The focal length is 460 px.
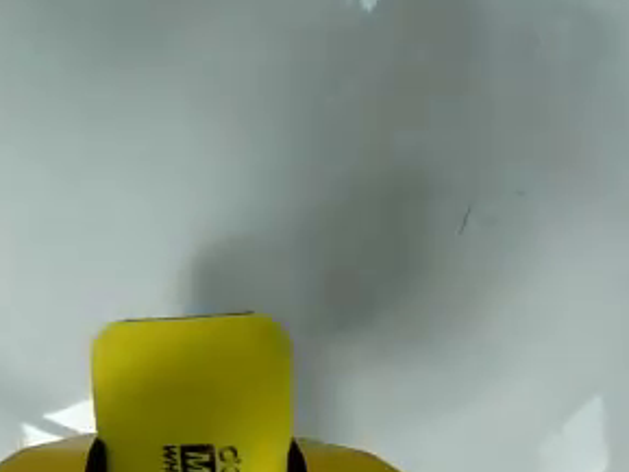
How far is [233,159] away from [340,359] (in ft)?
0.317

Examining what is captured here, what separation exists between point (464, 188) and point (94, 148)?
0.172 meters

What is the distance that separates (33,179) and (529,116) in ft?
0.832

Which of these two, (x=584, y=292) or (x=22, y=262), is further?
(x=584, y=292)

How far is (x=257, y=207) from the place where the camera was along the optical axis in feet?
0.631

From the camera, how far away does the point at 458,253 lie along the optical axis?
208mm

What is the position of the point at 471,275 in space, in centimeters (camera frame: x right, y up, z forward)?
(7.5, -1.8, 20.8)

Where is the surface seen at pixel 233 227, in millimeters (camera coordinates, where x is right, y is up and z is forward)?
(-33, 4, 189)

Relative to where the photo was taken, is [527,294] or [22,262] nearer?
[22,262]

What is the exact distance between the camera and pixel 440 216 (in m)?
0.208

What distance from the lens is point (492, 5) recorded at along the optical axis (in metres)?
0.237

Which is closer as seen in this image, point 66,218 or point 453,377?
point 66,218

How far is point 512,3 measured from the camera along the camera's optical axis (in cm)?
24.1

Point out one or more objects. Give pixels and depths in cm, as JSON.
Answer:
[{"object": "yellow eraser", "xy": [190, 464], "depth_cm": 9.4}]

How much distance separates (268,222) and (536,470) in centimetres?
19.3

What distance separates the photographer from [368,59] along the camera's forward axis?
213mm

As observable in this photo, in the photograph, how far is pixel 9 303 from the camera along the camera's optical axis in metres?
0.165

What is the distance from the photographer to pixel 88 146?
0.595 ft
